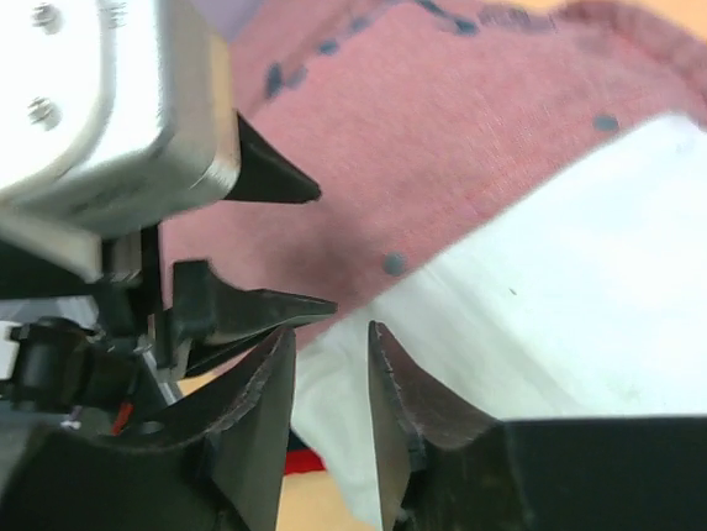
How far is the spot at pixel (284, 303) located from the spot at pixel (263, 525) (centimeters)? Tell me briefly.
Looks like 12.5 centimetres.
Taking depth into account, what's the distance between the spot at pixel (278, 261) and the spot at pixel (25, 42) (centimeters)? Tell me briefly.
Looks like 23.7 centimetres.
How far is the spot at pixel (278, 261) from me, looking through this camera (centimeters)? Tell me briefly.
Depth: 33.2 centimetres.
Taking depth into account, what's the distance between the spot at pixel (573, 506) and the spot at pixel (212, 453) (centimeters)? Tell me briefly.
They're about 4.5 centimetres apart.
